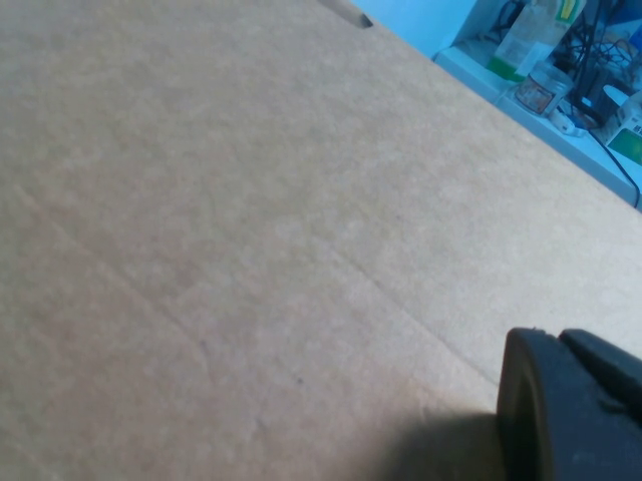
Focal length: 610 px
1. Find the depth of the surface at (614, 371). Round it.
0.1 metres
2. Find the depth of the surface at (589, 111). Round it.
1.3 metres
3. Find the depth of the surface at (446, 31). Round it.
1.5 metres
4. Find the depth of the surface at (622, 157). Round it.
1.2 metres
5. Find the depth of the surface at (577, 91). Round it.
1.4 metres
